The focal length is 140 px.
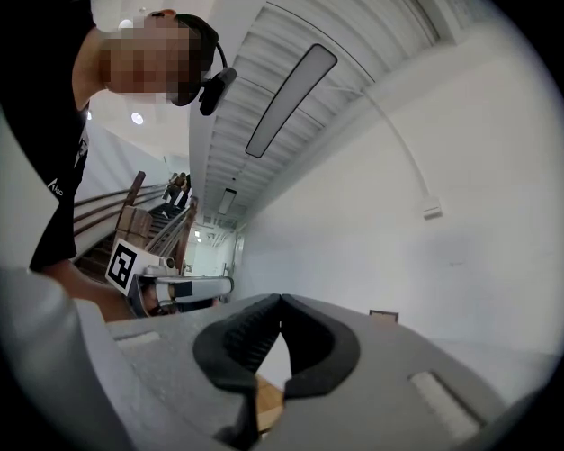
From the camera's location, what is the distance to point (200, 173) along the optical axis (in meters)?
2.043

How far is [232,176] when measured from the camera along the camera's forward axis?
8.040ft

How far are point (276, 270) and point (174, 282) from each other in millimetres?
1553

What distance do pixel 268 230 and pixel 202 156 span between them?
149.9 cm

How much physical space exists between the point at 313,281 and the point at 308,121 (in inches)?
66.94

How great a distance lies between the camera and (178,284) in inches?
5.28

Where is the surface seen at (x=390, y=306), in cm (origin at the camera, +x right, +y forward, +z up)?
(55.0, 51.5, -40.7)

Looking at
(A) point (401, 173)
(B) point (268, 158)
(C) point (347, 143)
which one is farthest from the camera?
(B) point (268, 158)

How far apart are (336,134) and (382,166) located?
0.703m

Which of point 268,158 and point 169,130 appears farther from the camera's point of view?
point 169,130

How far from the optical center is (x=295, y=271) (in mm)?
1293

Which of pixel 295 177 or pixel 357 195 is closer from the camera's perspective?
pixel 357 195

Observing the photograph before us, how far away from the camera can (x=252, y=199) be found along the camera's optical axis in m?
3.263

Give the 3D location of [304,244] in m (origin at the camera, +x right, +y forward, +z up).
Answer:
(0.213, 1.268, -0.179)

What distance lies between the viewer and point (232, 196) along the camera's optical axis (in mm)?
2459

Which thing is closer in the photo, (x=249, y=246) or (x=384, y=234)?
(x=384, y=234)

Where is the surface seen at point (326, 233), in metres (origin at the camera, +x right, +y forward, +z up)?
(0.359, 1.051, -0.064)

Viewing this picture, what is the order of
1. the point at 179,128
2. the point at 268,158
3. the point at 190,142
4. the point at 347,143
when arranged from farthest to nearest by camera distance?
the point at 179,128, the point at 268,158, the point at 190,142, the point at 347,143

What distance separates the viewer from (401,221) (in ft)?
1.914

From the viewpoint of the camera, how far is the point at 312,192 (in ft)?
4.400

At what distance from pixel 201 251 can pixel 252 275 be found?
3676 mm

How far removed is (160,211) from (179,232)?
2.199 m

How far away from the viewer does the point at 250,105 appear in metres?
1.194
